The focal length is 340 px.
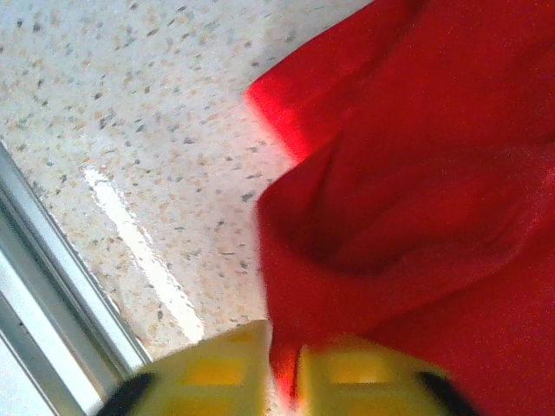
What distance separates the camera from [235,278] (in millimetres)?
135

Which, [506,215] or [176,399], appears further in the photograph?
[506,215]

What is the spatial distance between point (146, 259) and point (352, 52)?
114 millimetres

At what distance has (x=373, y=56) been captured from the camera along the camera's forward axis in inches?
5.21

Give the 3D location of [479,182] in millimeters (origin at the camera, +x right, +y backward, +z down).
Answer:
(73, -123, -11)

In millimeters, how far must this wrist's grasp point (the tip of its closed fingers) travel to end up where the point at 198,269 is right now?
54

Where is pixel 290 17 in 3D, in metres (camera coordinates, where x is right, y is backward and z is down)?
(0.005, -0.135, -0.078)

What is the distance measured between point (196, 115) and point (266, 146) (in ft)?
0.099

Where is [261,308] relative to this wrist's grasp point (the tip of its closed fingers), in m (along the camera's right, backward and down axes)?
(-0.008, -0.043, 0.004)

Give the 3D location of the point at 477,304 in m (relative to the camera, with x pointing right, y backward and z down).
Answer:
(0.073, -0.124, 0.034)

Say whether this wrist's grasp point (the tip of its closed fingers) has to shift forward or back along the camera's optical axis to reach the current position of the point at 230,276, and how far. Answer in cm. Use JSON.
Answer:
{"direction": "forward", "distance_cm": 4.2}

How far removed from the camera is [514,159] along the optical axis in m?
0.125

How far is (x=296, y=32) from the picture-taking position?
0.135 metres

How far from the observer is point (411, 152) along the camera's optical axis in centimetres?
13.0

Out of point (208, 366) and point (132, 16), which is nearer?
point (208, 366)

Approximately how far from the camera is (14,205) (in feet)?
0.437

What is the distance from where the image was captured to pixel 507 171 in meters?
0.123

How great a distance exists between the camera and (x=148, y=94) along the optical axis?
0.435 ft

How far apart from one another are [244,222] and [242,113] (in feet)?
0.141

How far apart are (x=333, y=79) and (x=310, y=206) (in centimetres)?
5.0

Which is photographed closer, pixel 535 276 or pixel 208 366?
pixel 208 366

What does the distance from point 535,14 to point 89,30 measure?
174 millimetres

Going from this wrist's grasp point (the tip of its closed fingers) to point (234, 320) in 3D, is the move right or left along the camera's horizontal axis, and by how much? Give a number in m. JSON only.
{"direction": "left", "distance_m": 0.019}

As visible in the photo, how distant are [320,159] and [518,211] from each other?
0.245 feet

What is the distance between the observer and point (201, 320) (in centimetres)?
13.5
